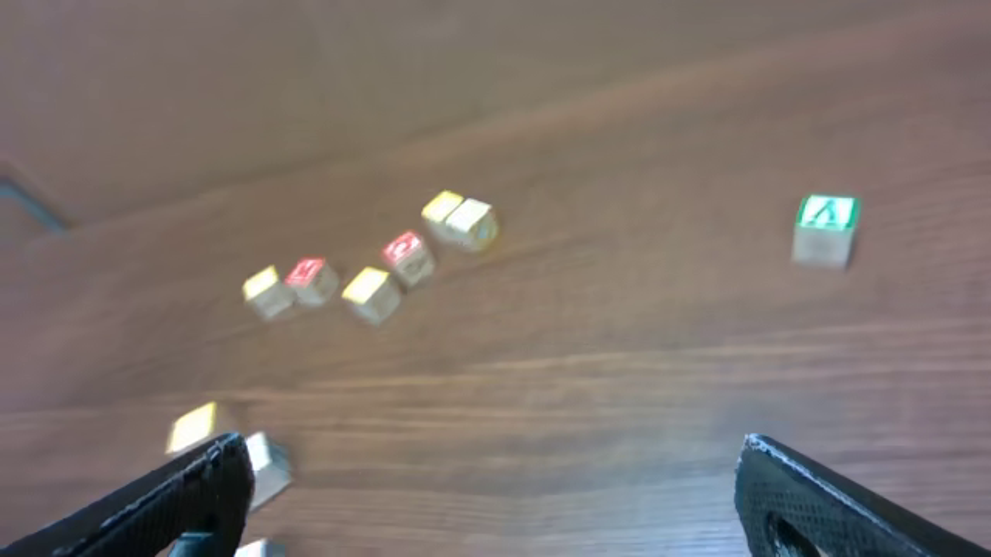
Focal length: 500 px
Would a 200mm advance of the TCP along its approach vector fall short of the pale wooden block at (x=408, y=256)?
Yes.
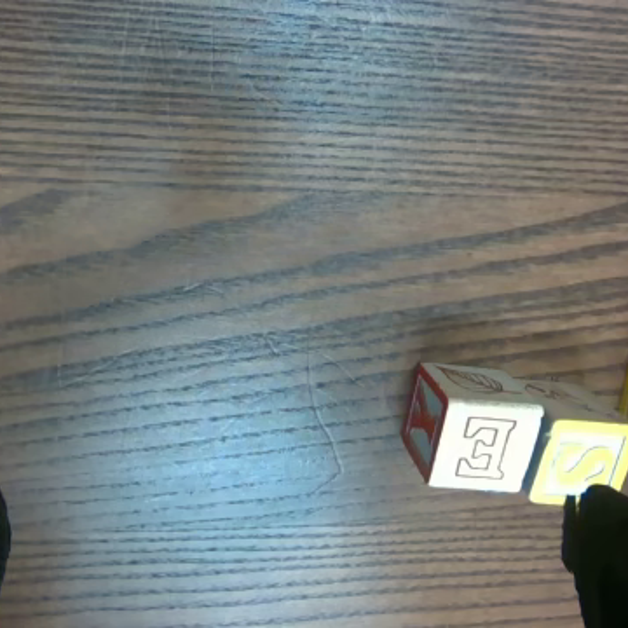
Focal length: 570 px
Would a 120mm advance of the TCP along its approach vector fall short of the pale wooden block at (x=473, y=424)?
No.
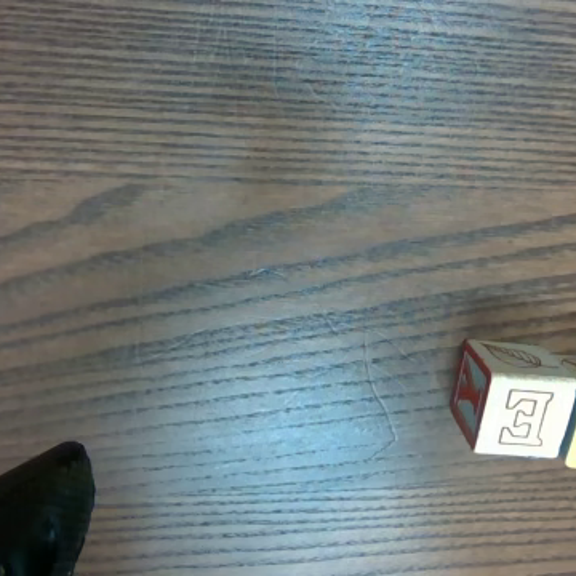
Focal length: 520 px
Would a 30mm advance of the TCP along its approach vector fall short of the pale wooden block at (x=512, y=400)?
Yes.
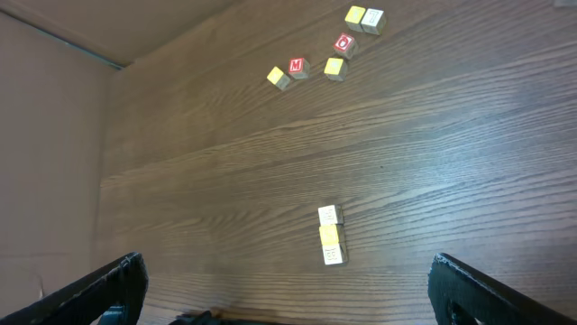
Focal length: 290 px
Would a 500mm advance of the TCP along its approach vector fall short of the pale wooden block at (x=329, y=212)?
No.
